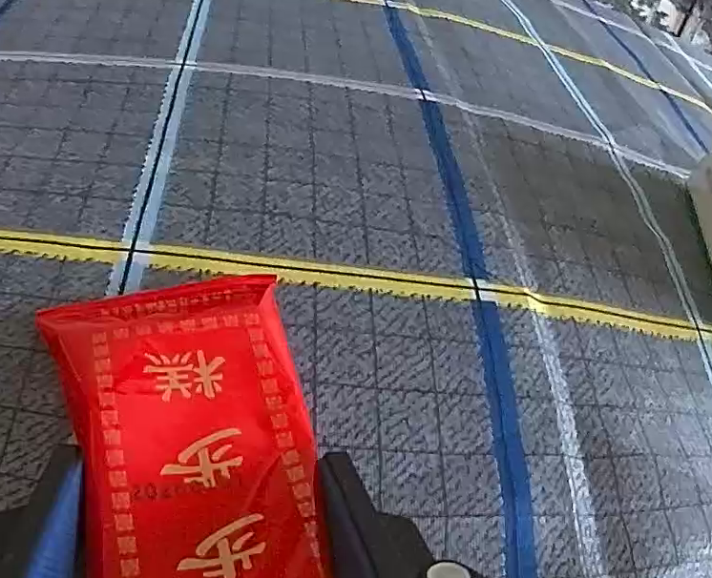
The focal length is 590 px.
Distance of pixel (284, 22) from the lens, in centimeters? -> I'd say 27.1 centimeters.
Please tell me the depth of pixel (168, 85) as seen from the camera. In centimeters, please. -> Depth: 21.3 centimeters.
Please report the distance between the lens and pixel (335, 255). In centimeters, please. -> That's 17.4 centimeters.
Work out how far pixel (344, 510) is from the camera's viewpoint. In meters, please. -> Estimated at 0.094 meters.
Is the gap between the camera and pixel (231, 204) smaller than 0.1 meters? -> nope
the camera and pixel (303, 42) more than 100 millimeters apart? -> yep
